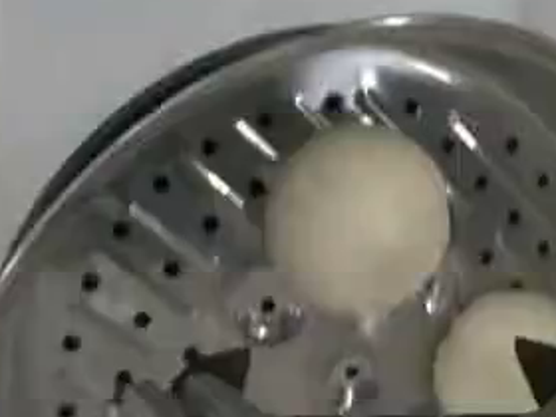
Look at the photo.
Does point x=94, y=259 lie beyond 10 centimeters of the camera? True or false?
True
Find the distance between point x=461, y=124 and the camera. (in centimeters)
Depth: 27.5 centimeters.
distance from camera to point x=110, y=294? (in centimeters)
Maybe 25.7 centimeters.
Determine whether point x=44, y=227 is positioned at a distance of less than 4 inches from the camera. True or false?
False
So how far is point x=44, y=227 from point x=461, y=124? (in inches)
The distance is about 6.9 inches.
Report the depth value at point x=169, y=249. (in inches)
Roughly 10.2 inches.
